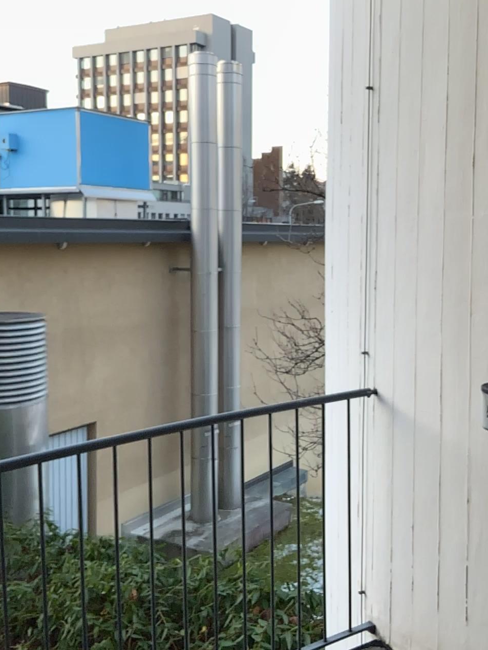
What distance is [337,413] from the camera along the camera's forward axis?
3.53 m

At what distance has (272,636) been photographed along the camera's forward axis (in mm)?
3088

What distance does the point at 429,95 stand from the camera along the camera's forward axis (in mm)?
2907

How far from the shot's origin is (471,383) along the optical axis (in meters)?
2.86

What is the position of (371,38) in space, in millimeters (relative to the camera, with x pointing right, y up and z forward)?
(510, 1146, 3210)

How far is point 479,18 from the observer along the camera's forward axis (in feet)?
8.91

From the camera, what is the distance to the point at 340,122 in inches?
138

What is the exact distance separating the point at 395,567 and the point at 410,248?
1236mm

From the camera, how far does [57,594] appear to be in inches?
99.1

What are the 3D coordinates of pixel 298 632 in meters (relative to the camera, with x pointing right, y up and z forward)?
(0.21, -1.16, 3.14)

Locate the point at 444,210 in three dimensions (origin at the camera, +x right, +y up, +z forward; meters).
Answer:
(0.72, 0.41, 2.89)

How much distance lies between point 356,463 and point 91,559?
48.9 inches

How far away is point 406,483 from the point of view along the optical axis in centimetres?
314

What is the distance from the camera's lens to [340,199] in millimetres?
3561
